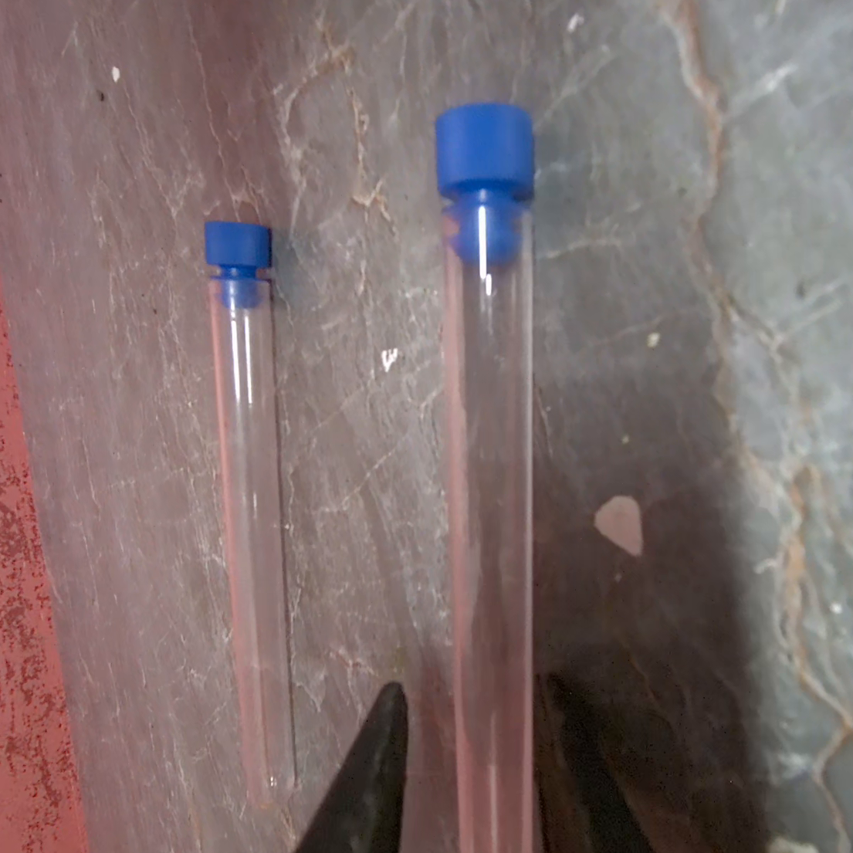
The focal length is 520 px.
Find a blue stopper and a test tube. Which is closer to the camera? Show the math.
Blue stopper: pixel (485, 132), depth ≈ 7.8 cm
Test tube: pixel (238, 245), depth ≈ 13.6 cm
Compare the depths: 7.8 < 13.6
Closer to the camera: blue stopper
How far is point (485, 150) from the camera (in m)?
0.079
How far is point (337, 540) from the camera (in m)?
0.138
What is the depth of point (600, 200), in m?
0.081
